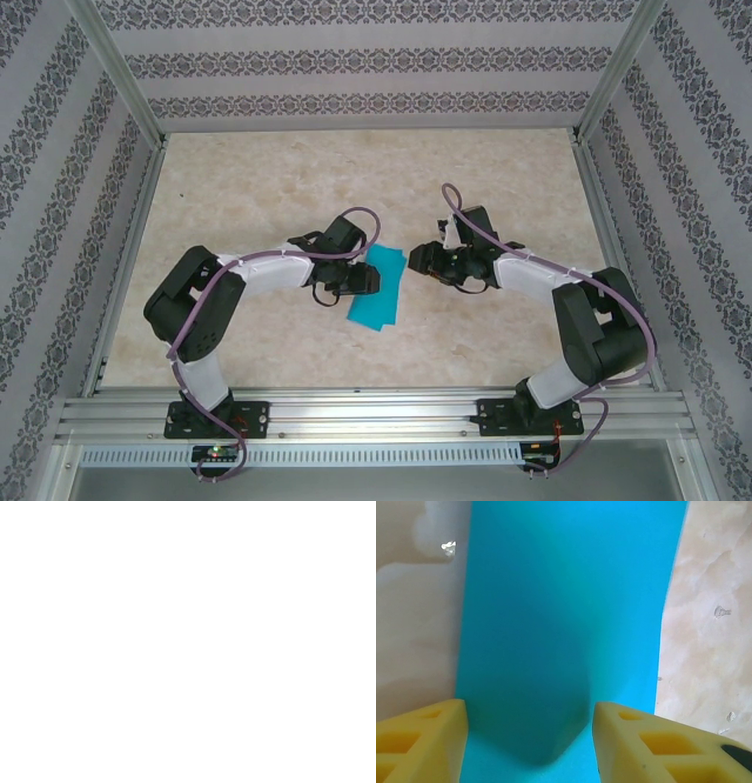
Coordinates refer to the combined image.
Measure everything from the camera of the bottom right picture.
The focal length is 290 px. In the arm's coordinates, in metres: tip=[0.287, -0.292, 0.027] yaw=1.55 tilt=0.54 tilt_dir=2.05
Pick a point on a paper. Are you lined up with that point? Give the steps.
Paper: pixel (569, 576)
Spot straight below the gripper: (516, 699)
Offset right in the image ≈ 0.021 m
Offset up in the image ≈ 0.042 m
Image right, in the arm's axes = (cos(yaw), sin(yaw)) = (cos(1.55), sin(1.55)) = (0.021, 1.000)
Image up, in the arm's axes = (-sin(yaw), cos(yaw)) = (-1.000, 0.021)
Move = offset right * image right + offset up * image up = 0.021 * (0.021, 1.000) + 0.042 * (-1.000, 0.021) = (-0.042, 0.022) m
New position = tip + move = (0.287, -0.292) + (-0.042, 0.022) = (0.245, -0.270) m
Distance to move = sqrt((-0.042)^2 + 0.022^2) = 0.047 m
Lined up (within 0.02 m)? 0.047 >= 0.02, so no
